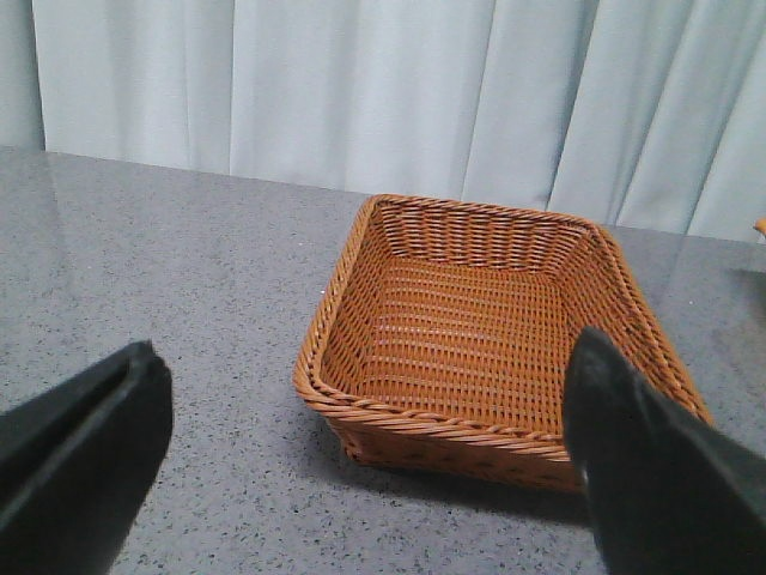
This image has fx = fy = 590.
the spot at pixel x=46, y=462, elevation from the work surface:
22 centimeters.
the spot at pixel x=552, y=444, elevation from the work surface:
6 centimeters.
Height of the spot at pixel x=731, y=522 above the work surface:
23 centimeters.
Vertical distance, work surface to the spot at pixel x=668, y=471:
23 centimeters.
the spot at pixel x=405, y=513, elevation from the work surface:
0 centimeters.
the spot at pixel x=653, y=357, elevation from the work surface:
6 centimeters.
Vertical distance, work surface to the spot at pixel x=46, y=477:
22 centimeters.
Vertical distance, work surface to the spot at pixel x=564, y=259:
3 centimeters.
